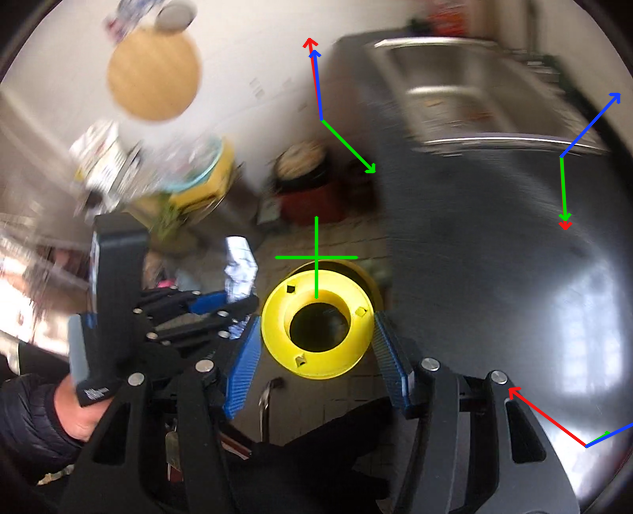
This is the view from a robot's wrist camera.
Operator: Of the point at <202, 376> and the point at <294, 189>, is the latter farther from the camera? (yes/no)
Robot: yes
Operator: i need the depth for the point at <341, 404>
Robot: 83.5 centimeters
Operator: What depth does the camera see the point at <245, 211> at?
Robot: 112.9 centimeters
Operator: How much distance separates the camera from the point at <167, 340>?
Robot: 13.9 centimeters
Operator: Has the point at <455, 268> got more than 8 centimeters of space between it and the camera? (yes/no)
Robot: yes
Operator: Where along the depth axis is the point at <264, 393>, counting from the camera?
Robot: 89.6 centimeters
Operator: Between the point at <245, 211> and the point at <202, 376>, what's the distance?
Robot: 114.1 centimeters
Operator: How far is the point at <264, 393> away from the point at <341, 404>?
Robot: 32.6 centimeters
